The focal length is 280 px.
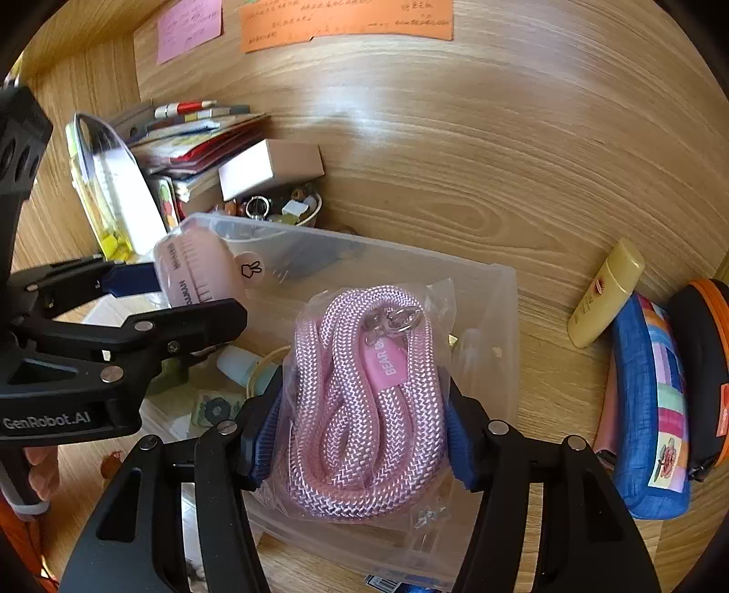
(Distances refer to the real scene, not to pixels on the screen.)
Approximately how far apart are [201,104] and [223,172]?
0.360 feet

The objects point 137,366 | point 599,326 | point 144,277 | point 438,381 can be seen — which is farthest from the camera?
point 599,326

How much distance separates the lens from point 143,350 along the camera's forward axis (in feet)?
0.23

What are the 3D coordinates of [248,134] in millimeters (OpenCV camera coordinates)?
(-111, -168, 228)

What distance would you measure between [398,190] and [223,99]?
234 millimetres

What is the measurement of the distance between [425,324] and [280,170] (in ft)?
0.54

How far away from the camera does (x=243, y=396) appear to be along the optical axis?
0.524ft

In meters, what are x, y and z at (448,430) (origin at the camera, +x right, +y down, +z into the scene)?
(0.029, 0.042, 0.084)

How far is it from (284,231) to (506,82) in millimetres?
197

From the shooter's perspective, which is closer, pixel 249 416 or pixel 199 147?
pixel 249 416

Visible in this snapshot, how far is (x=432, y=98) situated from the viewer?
169 millimetres

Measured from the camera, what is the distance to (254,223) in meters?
0.19

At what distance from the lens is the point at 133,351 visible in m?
0.07

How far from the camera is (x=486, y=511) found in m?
0.04

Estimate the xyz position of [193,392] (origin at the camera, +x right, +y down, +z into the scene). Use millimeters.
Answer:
(-112, 60, 159)

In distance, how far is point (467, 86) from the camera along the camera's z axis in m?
0.15

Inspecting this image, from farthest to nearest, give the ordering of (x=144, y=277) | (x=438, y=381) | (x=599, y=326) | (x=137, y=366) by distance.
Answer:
(x=599, y=326), (x=144, y=277), (x=438, y=381), (x=137, y=366)

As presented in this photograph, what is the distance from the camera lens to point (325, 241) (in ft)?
0.58

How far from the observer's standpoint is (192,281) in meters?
0.11

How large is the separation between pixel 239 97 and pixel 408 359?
312 mm

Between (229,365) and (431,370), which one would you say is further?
(229,365)

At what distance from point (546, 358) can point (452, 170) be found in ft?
0.57

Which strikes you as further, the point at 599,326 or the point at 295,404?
the point at 599,326
